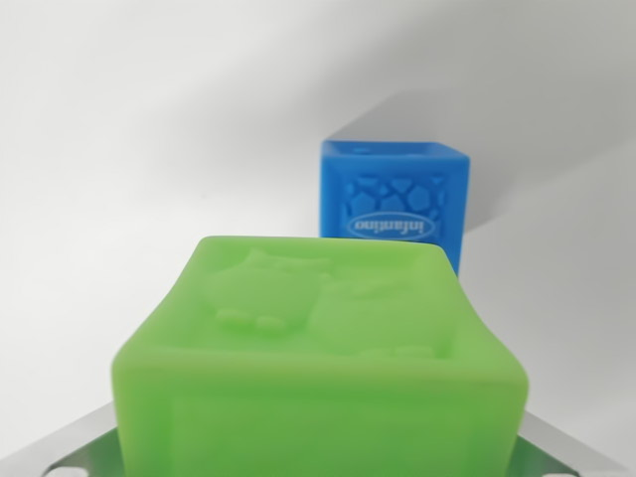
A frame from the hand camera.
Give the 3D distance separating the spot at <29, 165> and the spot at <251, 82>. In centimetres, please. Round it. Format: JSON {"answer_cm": 11}
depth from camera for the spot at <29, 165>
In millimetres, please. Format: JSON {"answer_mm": 231}
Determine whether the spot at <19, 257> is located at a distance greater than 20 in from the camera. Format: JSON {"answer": false}
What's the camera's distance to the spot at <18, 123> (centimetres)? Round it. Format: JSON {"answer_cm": 23}
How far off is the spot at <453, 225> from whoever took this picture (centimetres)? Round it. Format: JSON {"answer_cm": 19}
